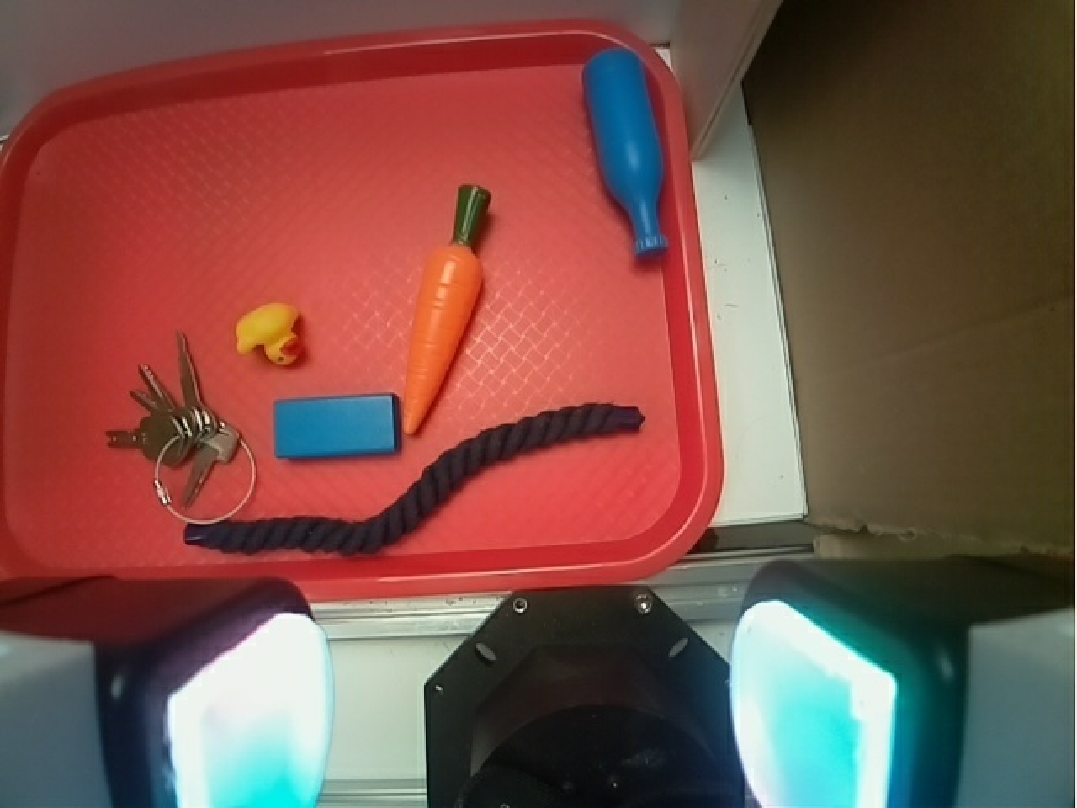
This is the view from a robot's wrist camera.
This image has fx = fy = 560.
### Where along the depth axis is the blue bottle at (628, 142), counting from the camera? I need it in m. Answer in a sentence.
Seen from the camera, the blue bottle at (628, 142) lies at a depth of 0.271 meters.

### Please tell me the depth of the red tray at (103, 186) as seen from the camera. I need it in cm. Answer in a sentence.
The red tray at (103, 186) is at a depth of 30.3 centimeters.

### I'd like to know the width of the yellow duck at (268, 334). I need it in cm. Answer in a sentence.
The width across the yellow duck at (268, 334) works out to 3.0 centimeters.

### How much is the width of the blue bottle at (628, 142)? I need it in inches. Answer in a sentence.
Edge to edge, the blue bottle at (628, 142) spans 1.3 inches.

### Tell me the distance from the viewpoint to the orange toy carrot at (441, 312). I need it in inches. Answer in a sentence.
The orange toy carrot at (441, 312) is at a depth of 10.7 inches.

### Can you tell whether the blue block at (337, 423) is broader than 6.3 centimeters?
no

